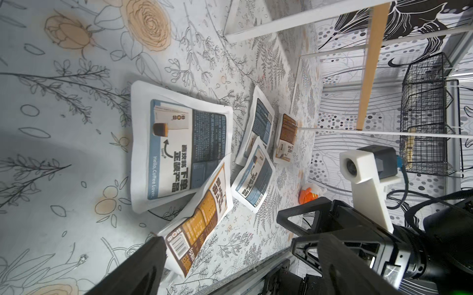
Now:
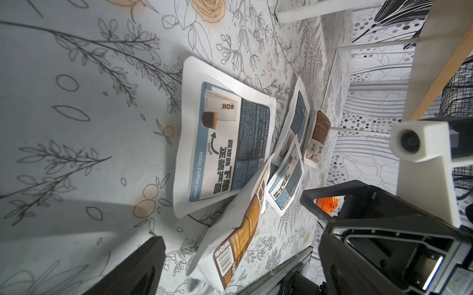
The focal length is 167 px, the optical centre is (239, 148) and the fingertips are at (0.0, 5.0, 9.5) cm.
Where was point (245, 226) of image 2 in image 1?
[197, 216]
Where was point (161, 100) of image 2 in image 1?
[114, 116]
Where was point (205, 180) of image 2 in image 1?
[162, 180]
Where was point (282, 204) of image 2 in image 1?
[254, 201]
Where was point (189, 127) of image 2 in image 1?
[140, 137]
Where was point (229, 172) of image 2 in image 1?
[186, 173]
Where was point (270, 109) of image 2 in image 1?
[226, 116]
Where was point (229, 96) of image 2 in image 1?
[179, 109]
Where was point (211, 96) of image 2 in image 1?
[160, 110]
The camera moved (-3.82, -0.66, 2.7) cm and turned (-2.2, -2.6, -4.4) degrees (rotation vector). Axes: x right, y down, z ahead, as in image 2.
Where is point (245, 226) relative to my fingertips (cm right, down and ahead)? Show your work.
In image 1: (197, 216)
Lens distortion: small
With the camera's turn undone = (197, 216) rotated by (2.2, 2.6, 4.4) degrees = (201, 205)
Disparity in x = 201 - 245 = -44 px
Pixels from centre = 201 - 239 = -38 px
Depth = (focal length × move right - pixels from centre × move ahead) / disparity = (167 × (-3.82) - (-38) × 2.7) / (-44) = (-637.94 - (-102.6)) / (-44) = -535.34 / (-44) = 12.2 cm
Right of the camera ≈ 0.5 cm
Down from the camera ≈ 5.4 cm
Offset = (right, down, depth) - fingertips = (0.5, 5.4, 12.2) - (0.0, 5.0, 9.5) = (0.5, 0.4, 2.7) cm
Between the fingers? no
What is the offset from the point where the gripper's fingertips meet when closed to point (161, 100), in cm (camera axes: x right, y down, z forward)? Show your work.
In image 1: (114, 116)
Lens distortion: small
With the camera's turn undone = (114, 116) rotated by (2.2, 2.6, 4.4) degrees = (127, 101)
Disparity in x = 127 - 161 = -34 px
Pixels from centre = 127 - 239 = -112 px
Depth = (focal length × move right - pixels from centre × move ahead) / disparity = (167 × (-3.82) - (-112) × 2.7) / (-34) = (-637.94 - (-302.4)) / (-34) = -335.54 / (-34) = 9.9 cm
Right of the camera = (x - centre x) × depth / focal length = (161 - 239) × 9.9 / 167 = -4.6 cm
Down from the camera = (y - centre y) × depth / focal length = (100 - 148) × 9.9 / 167 = -2.8 cm
Offset = (right, down, depth) - fingertips = (-4.6, -2.8, 9.9) - (0.0, 5.0, 9.5) = (-4.6, -7.8, 0.4) cm
Between the fingers? no
